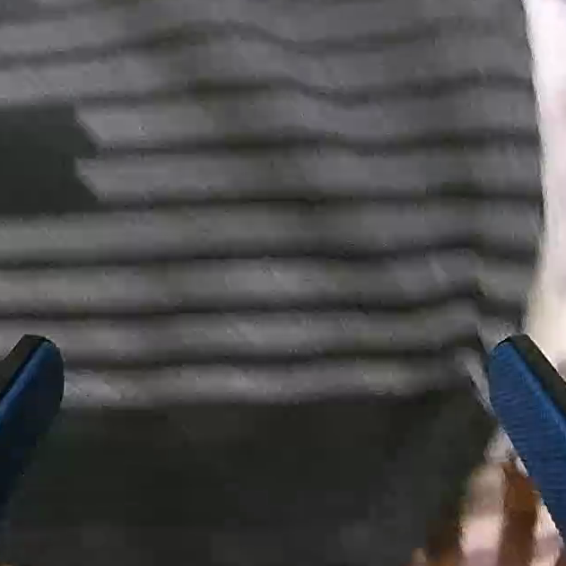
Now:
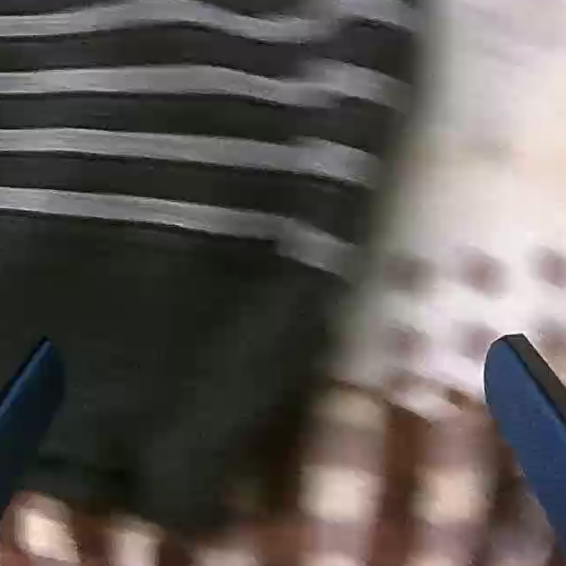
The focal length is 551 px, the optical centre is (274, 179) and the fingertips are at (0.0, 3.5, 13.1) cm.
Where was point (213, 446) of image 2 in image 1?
[403, 527]
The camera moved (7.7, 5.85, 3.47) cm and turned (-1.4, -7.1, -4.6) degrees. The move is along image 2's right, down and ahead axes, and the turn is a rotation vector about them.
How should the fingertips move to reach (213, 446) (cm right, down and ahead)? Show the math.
Same point in image 1: (403, 527)
Lens distortion: too large to triangulate
Depth ≈ 14.3 cm
Right of the camera ≈ -1.7 cm
Down from the camera ≈ 7.6 cm
From the fingertips = (right, down, depth) - fingertips = (-1.7, 7.6, 14.3) - (0.0, 3.5, 13.1) = (-1.7, 4.1, 1.2) cm
Would the fingertips close on that exact spot? no
